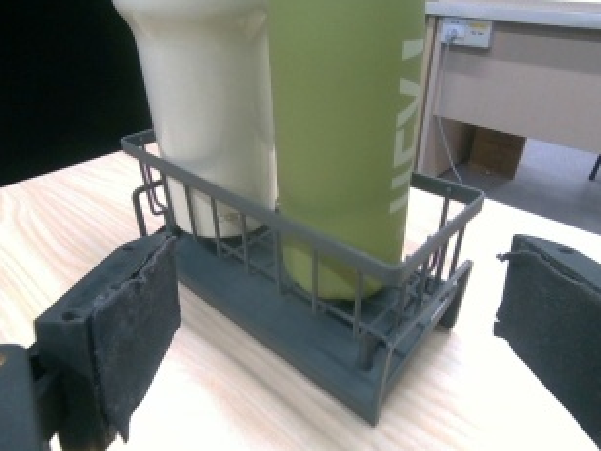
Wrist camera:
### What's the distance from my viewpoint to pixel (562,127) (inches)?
Around 56.6 inches.

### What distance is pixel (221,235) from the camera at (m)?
Approximately 0.292 metres.

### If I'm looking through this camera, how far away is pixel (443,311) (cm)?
The depth is 25.6 centimetres.

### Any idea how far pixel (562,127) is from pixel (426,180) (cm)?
My estimate is 147.8 centimetres.

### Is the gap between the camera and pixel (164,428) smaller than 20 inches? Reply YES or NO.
YES.

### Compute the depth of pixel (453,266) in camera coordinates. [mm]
That's 241 millimetres.

